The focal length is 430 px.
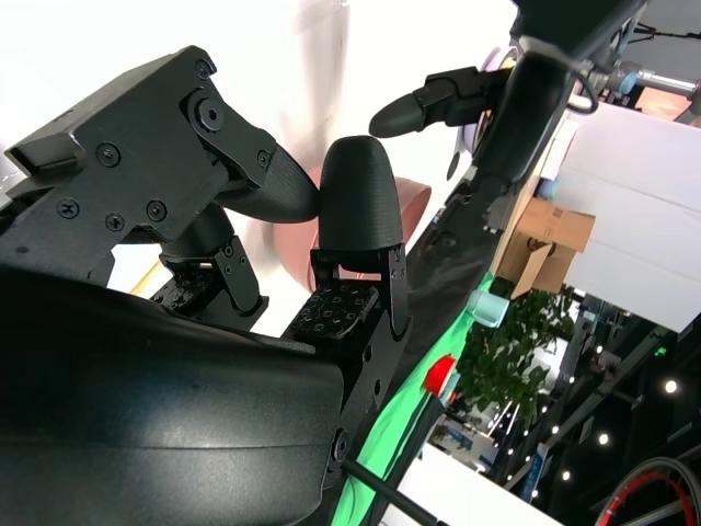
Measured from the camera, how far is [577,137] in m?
1.921

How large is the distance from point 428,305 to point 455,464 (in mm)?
1348

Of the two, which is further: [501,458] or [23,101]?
[501,458]

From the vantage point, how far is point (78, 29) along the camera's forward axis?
174 millimetres

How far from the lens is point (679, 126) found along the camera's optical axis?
1739 mm

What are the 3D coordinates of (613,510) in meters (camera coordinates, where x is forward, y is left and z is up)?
(4.363, -2.666, -2.503)

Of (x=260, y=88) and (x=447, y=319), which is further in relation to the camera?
(x=447, y=319)

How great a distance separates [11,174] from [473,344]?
401.4 cm

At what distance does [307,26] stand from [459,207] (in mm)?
165

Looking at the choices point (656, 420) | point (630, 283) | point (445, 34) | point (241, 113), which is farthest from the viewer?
point (656, 420)

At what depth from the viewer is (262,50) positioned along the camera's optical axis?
0.271 metres

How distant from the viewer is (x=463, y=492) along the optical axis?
1974 millimetres

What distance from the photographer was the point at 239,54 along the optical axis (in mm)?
256

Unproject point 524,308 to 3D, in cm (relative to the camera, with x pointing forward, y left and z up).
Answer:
(395.0, -156.6, -39.4)

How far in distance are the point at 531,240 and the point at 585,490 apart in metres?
4.430

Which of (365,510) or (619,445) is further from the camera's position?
(619,445)

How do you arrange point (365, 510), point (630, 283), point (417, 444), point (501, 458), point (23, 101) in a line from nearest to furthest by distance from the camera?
1. point (23, 101)
2. point (365, 510)
3. point (417, 444)
4. point (630, 283)
5. point (501, 458)

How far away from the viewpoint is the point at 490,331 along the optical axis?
12.804ft

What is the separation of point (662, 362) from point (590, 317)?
2.771 feet

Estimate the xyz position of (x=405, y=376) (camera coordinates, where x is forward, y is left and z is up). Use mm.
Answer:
(947, -115, -243)

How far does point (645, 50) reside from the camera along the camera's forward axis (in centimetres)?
326.6

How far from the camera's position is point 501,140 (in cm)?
27.7

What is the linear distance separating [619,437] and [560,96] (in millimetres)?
5834
